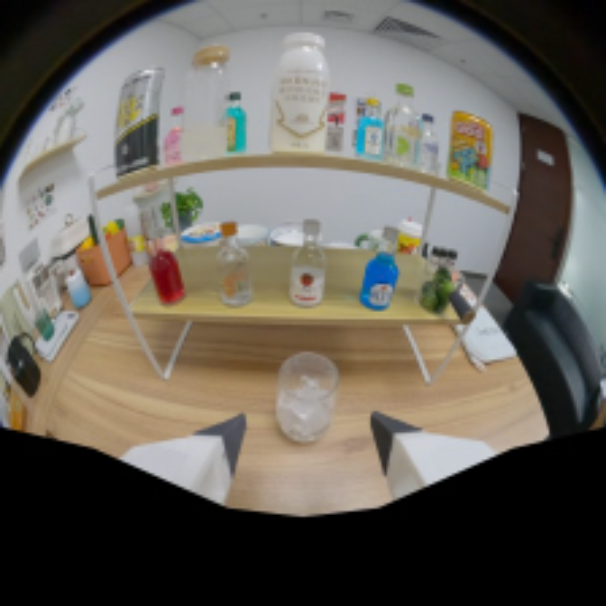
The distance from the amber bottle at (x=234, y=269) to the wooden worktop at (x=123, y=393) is 329 millimetres.
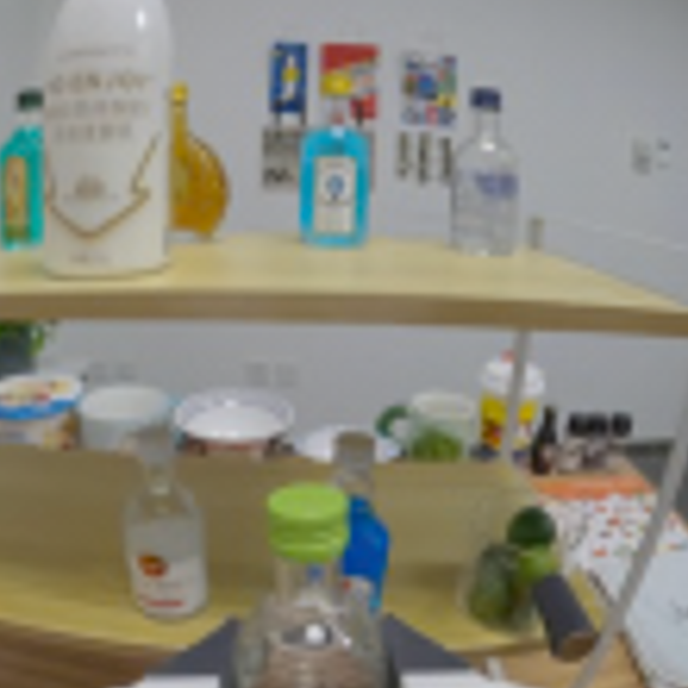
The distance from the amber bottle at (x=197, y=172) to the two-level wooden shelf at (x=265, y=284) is 142 millimetres.
